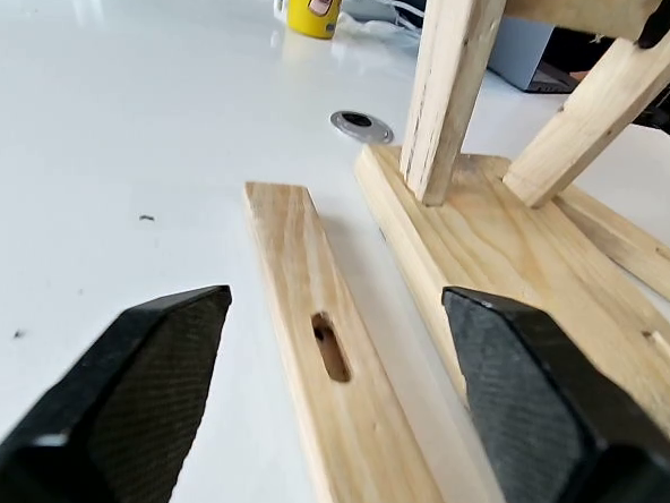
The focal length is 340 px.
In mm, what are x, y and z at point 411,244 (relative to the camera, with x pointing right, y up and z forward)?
(41, 4, 184)

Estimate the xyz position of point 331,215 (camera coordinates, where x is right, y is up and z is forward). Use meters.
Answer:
(-0.003, 0.022, 0.215)

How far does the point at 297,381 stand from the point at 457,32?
0.153m

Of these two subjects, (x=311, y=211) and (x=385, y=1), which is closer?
(x=311, y=211)

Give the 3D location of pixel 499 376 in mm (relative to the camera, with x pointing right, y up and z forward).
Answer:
(32, -24, 66)

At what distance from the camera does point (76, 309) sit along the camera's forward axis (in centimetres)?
13.4

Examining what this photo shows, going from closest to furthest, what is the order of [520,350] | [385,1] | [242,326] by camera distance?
[520,350], [242,326], [385,1]

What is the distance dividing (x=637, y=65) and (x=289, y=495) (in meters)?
0.270

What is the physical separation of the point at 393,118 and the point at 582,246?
20.6 centimetres

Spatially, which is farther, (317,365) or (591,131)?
(591,131)

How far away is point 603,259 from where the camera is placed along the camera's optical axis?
0.216m

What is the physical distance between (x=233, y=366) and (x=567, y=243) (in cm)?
21.2

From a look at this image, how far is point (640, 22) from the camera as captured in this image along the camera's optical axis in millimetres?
177

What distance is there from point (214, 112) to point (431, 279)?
21.0 cm

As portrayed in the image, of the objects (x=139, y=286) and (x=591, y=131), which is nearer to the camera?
(x=139, y=286)

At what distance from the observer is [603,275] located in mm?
203

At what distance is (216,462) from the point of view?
0.108 m

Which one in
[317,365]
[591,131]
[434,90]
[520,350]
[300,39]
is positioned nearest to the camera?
[520,350]

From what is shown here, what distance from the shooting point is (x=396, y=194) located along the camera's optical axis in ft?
0.676

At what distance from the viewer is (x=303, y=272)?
0.151 meters

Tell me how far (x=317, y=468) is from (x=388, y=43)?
60.4cm

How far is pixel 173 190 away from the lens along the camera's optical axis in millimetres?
196

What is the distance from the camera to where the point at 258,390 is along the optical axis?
5.06 inches
